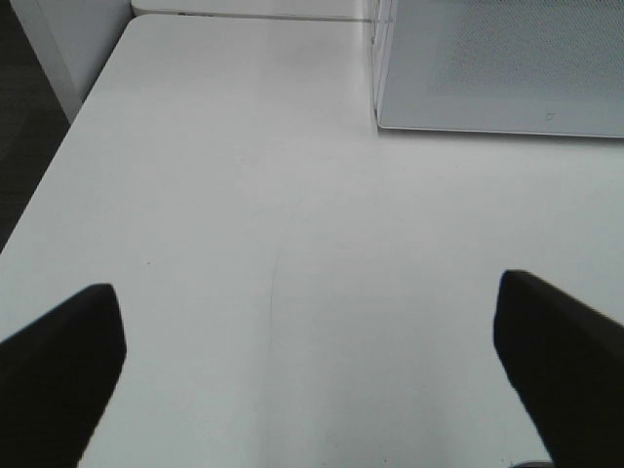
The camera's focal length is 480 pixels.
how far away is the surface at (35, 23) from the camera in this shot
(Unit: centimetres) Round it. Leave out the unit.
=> 50
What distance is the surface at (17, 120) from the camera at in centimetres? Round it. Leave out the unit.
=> 163
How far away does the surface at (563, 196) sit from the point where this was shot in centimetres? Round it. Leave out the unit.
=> 49
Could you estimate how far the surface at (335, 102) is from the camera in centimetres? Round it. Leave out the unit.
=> 59
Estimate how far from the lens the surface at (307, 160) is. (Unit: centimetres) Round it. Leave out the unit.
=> 52
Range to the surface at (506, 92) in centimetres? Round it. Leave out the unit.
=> 49
